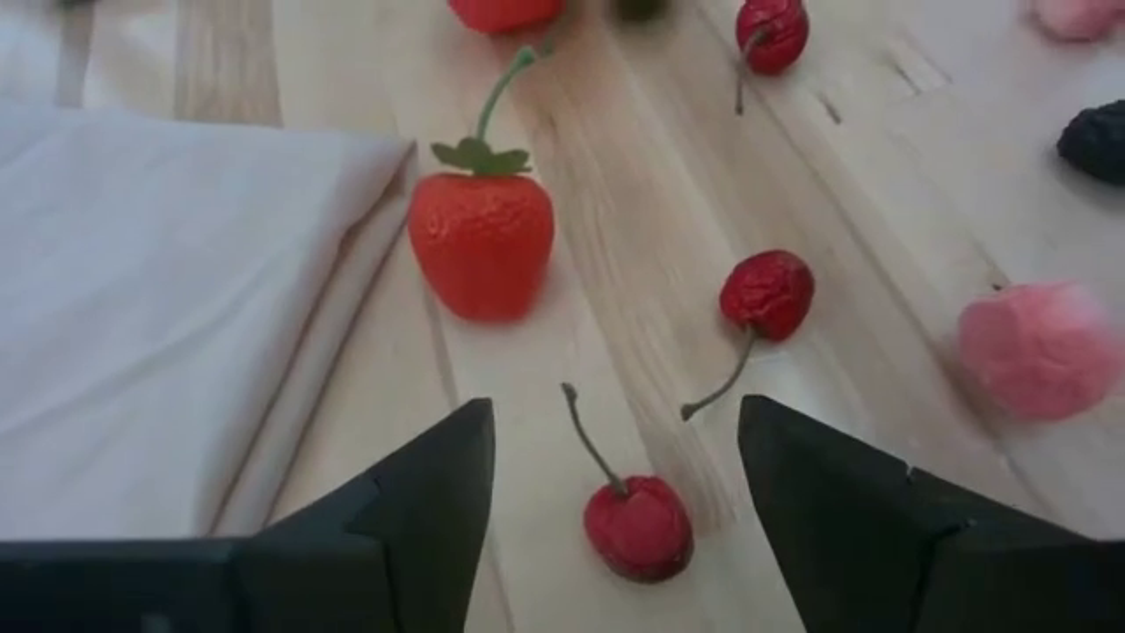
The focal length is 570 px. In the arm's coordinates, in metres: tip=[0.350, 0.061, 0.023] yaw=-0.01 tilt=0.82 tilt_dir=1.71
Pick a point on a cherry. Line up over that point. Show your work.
Cherry: pixel (637, 524)
Spot straight below the gripper: (631, 457)
Offset right in the picture: about 0.001 m
Offset up in the picture: about -0.018 m
Picture right, in the arm's axes = (cos(yaw), sin(yaw)) = (cos(-0.01), sin(-0.01)) = (1.000, -0.010)
Picture up, in the arm's axes = (-sin(yaw), cos(yaw)) = (0.010, 1.000)
Move = offset right * picture right + offset up * picture up = 0.001 * (1.000, -0.010) + (-0.018) * (0.010, 1.000) = (0.001, -0.018) m
Goal = tip + move = (0.350, 0.061) + (0.001, -0.018) = (0.351, 0.043) m
Length of the move = sqrt(0.001^2 + (-0.018)^2) = 0.018 m
Lined up to begin with (within 0.02 m)? 0.018 < 0.02, so yes
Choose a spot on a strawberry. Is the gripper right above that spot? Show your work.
Strawberry: pixel (482, 238)
Spot straight below the gripper: (631, 457)
Offset right in the picture: about -0.033 m
Offset up in the picture: about 0.049 m
Picture right, in the arm's axes = (cos(yaw), sin(yaw)) = (cos(-0.01), sin(-0.01)) = (1.000, -0.010)
Picture up, in the arm's axes = (-sin(yaw), cos(yaw)) = (0.010, 1.000)
Move = offset right * picture right + offset up * picture up = -0.033 * (1.000, -0.010) + 0.049 * (0.010, 1.000) = (-0.033, 0.049) m
Goal = tip + move = (0.350, 0.061) + (-0.033, 0.049) = (0.317, 0.110) m
Length of the move = sqrt((-0.033)^2 + 0.049^2) = 0.059 m
Lined up (within 0.02 m)? 0.059 >= 0.02, so no
